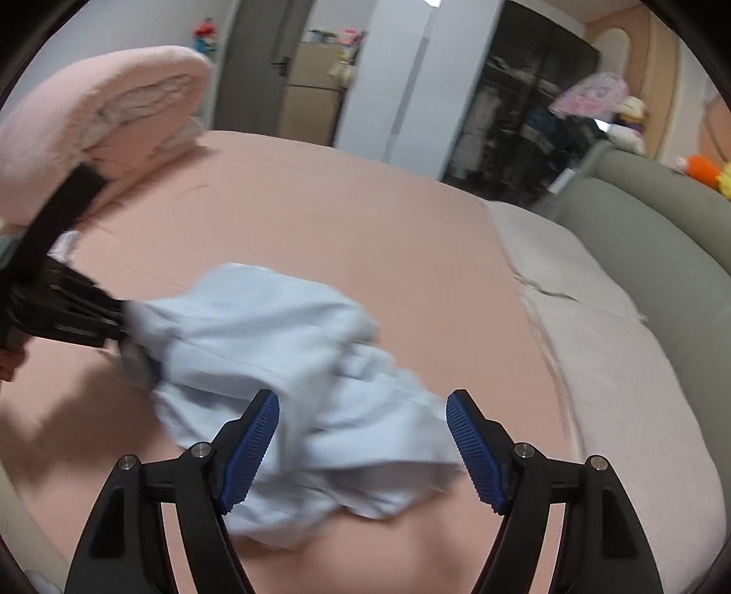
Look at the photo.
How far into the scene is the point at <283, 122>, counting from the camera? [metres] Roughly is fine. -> Approx. 1.73 metres
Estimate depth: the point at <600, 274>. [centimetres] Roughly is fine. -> Approx. 61 centimetres
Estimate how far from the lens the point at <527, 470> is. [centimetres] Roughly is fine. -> Approx. 6 centimetres
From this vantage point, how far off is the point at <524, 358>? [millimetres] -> Approx. 366 millimetres
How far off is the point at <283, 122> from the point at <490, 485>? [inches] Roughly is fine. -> Approx. 94 inches
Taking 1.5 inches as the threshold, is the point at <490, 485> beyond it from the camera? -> Yes
